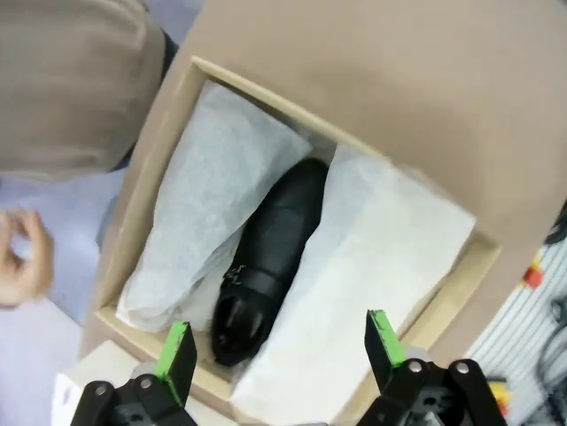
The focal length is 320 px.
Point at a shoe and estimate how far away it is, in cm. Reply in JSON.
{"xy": [266, 257], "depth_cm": 35.8}
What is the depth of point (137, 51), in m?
0.465
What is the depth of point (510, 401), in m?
0.607
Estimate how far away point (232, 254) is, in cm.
41.2
